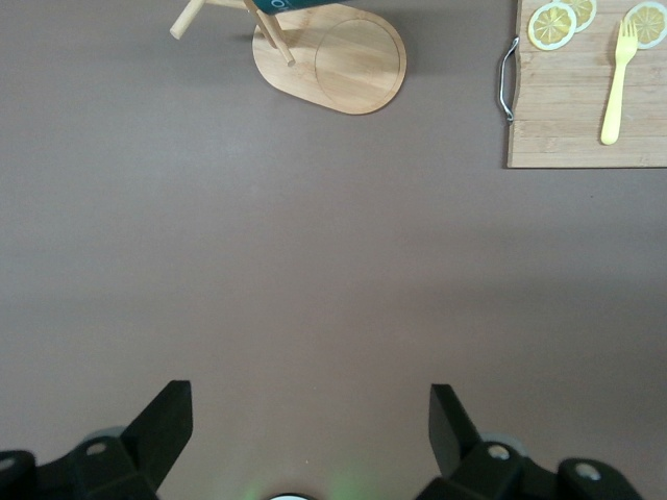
Prompt: From the camera's point of view, is pixel (357, 132) more than 26 centimetres away?
Response: yes

Prompt: Pixel (357, 132) is how far from pixel (161, 245)? (in cm)
Response: The distance of pixel (161, 245) from pixel (357, 132) is about 34.8 centimetres.

Prompt: How far away from the viewer does pixel (459, 200) sit? (in cm)
Response: The camera's distance to pixel (459, 200) comes out to 59.9 centimetres.

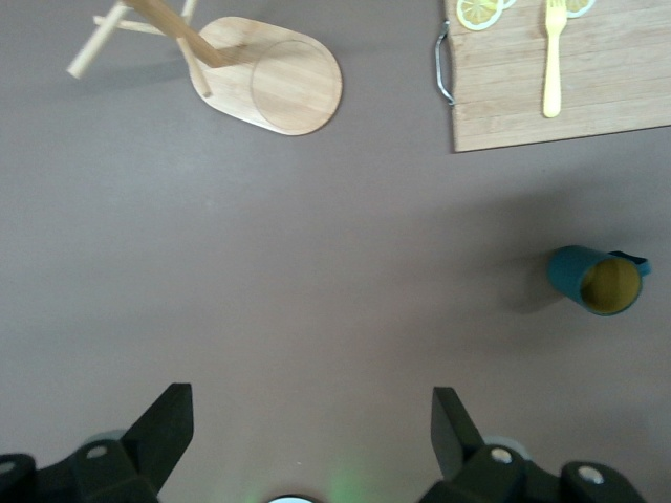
Prompt: From the camera's point of view, is pixel (589, 460) more than 40 centimetres away?
Response: yes

Prompt: Pixel (137, 170) is how far from pixel (589, 460)? (in cm)
Response: The distance of pixel (589, 460) from pixel (137, 170) is about 87.3 centimetres.

Prompt: How far away from the viewer does pixel (93, 399) sit? (in cm)
Response: The camera's distance to pixel (93, 399) comes out to 68.6 centimetres.

